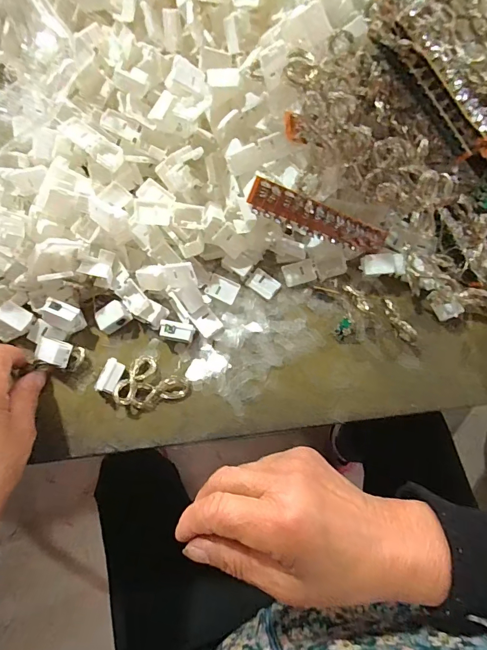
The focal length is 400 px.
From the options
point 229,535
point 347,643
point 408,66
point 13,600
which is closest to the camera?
point 229,535

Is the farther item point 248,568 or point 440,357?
point 440,357

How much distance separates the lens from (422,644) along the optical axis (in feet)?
0.73

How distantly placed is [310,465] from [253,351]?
124 mm

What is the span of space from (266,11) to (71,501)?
1046 millimetres

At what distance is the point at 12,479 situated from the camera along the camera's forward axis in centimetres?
25.9

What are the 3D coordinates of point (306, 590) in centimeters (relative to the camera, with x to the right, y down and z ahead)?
(3.2, 13.6, 20.3)

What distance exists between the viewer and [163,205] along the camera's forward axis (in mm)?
321

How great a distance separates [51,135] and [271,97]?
176mm

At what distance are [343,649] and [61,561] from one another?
37.06 inches

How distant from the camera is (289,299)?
13.75 inches

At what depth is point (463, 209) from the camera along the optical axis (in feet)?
1.13

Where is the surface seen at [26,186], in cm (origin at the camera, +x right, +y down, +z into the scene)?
(-17.3, -11.0, 31.6)

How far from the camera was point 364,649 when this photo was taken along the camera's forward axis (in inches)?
8.89

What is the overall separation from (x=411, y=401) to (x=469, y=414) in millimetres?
880

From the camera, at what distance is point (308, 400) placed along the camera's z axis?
32.3cm

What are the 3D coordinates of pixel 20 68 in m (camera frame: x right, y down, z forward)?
(-0.201, -0.231, 0.358)

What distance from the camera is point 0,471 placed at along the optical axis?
0.817 ft

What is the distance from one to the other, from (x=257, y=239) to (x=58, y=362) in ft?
0.62

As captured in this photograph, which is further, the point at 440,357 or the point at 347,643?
the point at 440,357

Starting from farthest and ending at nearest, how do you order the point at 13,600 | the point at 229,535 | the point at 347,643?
the point at 13,600
the point at 347,643
the point at 229,535

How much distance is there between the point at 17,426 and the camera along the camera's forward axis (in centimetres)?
26.7

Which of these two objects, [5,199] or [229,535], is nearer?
[229,535]
